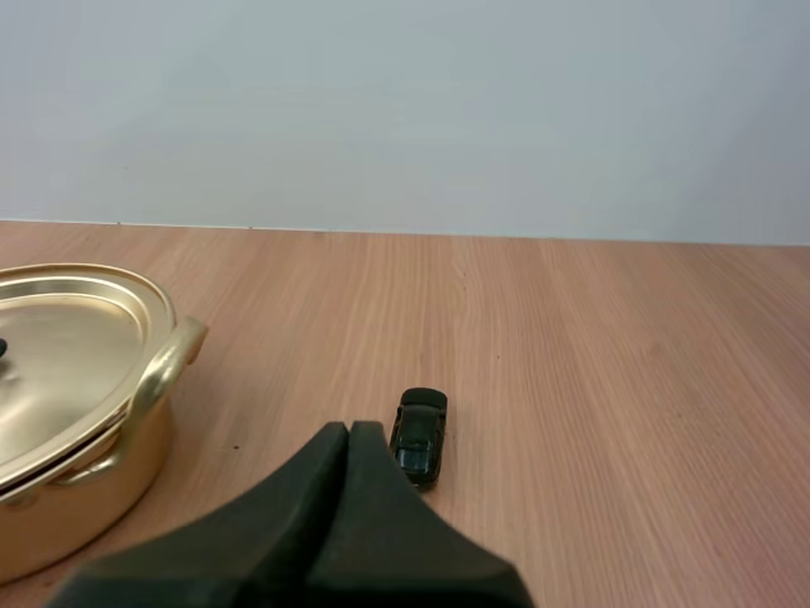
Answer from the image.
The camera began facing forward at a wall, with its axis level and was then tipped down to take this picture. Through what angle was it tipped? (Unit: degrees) 35 degrees
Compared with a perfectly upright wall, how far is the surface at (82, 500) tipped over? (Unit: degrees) 11 degrees
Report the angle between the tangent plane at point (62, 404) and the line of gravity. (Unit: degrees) 79 degrees
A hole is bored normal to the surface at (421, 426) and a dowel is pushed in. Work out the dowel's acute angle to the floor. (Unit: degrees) 89 degrees
